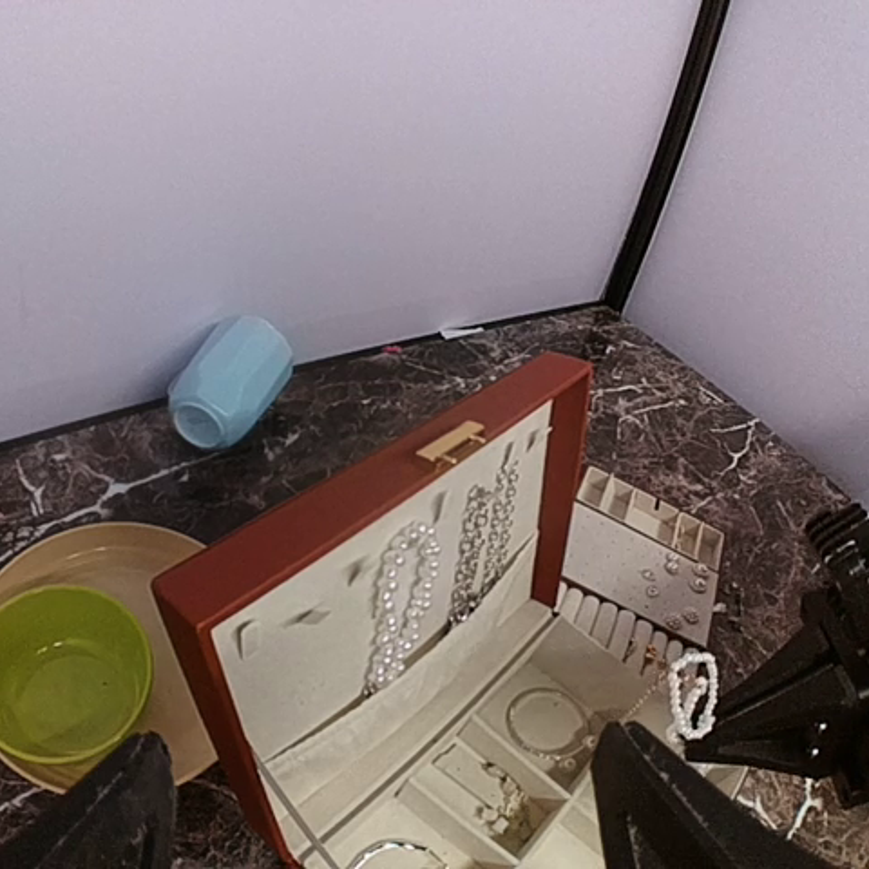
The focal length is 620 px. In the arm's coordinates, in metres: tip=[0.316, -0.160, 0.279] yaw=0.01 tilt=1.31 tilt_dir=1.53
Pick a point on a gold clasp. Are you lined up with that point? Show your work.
Gold clasp: pixel (462, 442)
Spot straight below the gripper: below the image
Gap right in the image ≈ 0.038 m
Gap up in the image ≈ 0.141 m
Image right, in the arm's axes = (cos(yaw), sin(yaw)) = (cos(0.01), sin(0.01)) = (1.000, 0.010)
Image up, in the arm's axes = (-sin(yaw), cos(yaw)) = (-0.010, 1.000)
Move = gap right · image right + gap up · image up = 0.038 · (1.000, 0.010) + 0.141 · (-0.010, 1.000) = (0.037, 0.141) m
New position = tip + move = (0.316, -0.160) + (0.037, 0.141) = (0.353, -0.019) m
Distance to move = √(0.037² + 0.141²) = 0.146 m
Lined up (within 0.02 m)? 0.146 ≥ 0.02, so no
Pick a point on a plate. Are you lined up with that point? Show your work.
Plate: pixel (116, 560)
Spot straight below the gripper: below the image
Gap right in the image ≈ -0.144 m
Gap up in the image ≈ 0.224 m
Image right, in the arm's axes = (cos(yaw), sin(yaw)) = (cos(0.01), sin(0.01)) = (1.000, 0.010)
Image up, in the arm's axes = (-sin(yaw), cos(yaw)) = (-0.010, 1.000)
Move = gap right · image right + gap up · image up = -0.144 · (1.000, 0.010) + 0.224 · (-0.010, 1.000) = (-0.146, 0.223) m
New position = tip + move = (0.316, -0.160) + (-0.146, 0.223) = (0.170, 0.063) m
Distance to move = √((-0.146)² + 0.223²) = 0.267 m
Lined up (within 0.02 m)? 0.267 ≥ 0.02, so no
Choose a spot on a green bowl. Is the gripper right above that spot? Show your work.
Green bowl: pixel (58, 665)
Spot straight below the gripper: below the image
Gap right in the image ≈ -0.159 m
Gap up in the image ≈ 0.134 m
Image right, in the arm's axes = (cos(yaw), sin(yaw)) = (cos(0.01), sin(0.01)) = (1.000, 0.010)
Image up, in the arm's axes = (-sin(yaw), cos(yaw)) = (-0.010, 1.000)
Move = gap right · image right + gap up · image up = -0.159 · (1.000, 0.010) + 0.134 · (-0.010, 1.000) = (-0.160, 0.132) m
New position = tip + move = (0.316, -0.160) + (-0.160, 0.132) = (0.156, -0.028) m
Distance to move = √((-0.160)² + 0.132²) = 0.207 m
Lined up (within 0.02 m)? 0.207 ≥ 0.02, so no
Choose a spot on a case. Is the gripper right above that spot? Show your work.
Case: pixel (337, 770)
Spot straight below the gripper: below the image
Gap right in the image ≈ 0.012 m
Gap up in the image ≈ 0.072 m
Image right, in the arm's axes = (cos(yaw), sin(yaw)) = (cos(0.01), sin(0.01)) = (1.000, 0.010)
Image up, in the arm's axes = (-sin(yaw), cos(yaw)) = (-0.010, 1.000)
Move = gap right · image right + gap up · image up = 0.012 · (1.000, 0.010) + 0.072 · (-0.010, 1.000) = (0.011, 0.072) m
New position = tip + move = (0.316, -0.160) + (0.011, 0.072) = (0.327, -0.088) m
Distance to move = √(0.011² + 0.072²) = 0.073 m
Lined up (within 0.02 m)? 0.073 ≥ 0.02, so no
